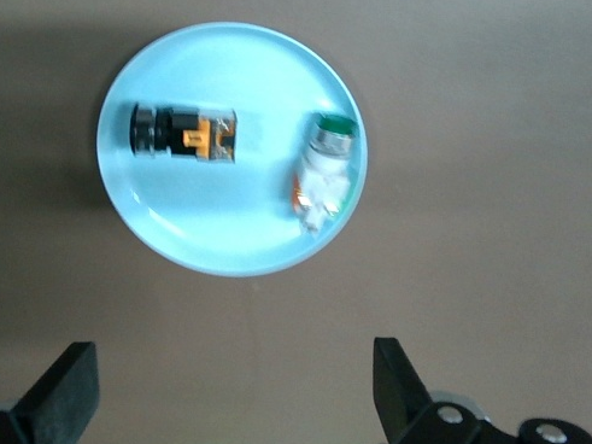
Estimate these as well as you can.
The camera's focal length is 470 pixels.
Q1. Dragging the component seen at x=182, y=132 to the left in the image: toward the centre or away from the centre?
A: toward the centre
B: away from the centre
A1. B

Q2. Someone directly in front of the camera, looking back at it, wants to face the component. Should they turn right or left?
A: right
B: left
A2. A

